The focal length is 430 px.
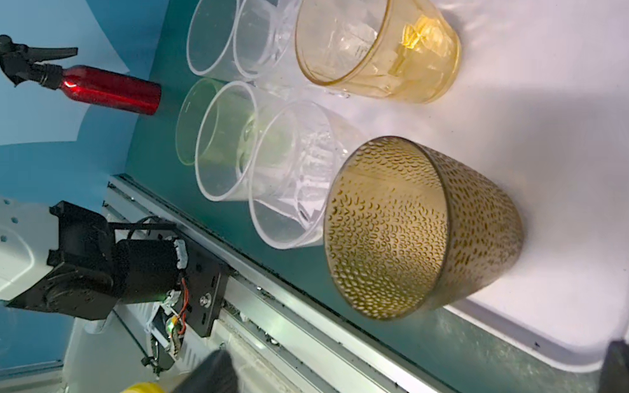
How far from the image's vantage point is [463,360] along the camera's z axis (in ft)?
0.889

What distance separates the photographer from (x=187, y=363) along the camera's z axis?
52.5 cm

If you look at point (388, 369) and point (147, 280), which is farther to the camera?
point (147, 280)

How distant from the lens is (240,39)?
35.2cm

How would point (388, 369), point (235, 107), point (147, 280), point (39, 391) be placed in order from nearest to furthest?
point (388, 369) → point (235, 107) → point (147, 280) → point (39, 391)

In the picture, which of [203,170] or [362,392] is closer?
[362,392]

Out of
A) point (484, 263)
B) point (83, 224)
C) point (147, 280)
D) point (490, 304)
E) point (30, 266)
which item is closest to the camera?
point (484, 263)

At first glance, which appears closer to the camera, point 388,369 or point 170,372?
point 388,369

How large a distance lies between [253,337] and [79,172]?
19.14 inches

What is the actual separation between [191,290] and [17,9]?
1.557 feet

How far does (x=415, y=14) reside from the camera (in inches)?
9.16

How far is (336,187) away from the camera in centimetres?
22.3

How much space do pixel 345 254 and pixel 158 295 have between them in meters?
0.355

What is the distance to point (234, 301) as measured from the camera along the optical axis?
18.81 inches

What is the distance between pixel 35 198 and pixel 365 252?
690mm

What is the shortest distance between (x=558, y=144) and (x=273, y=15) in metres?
0.247

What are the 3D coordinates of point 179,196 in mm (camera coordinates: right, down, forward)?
(-166, -6, 615)

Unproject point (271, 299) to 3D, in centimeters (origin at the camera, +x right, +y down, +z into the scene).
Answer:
(-3.4, 8.7, 44.2)

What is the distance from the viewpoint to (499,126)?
255 millimetres

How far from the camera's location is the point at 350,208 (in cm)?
23.3

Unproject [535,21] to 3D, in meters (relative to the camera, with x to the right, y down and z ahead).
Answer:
(0.139, -0.103, 0.238)

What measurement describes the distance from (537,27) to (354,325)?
246 mm

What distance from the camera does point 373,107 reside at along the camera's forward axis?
34.3cm
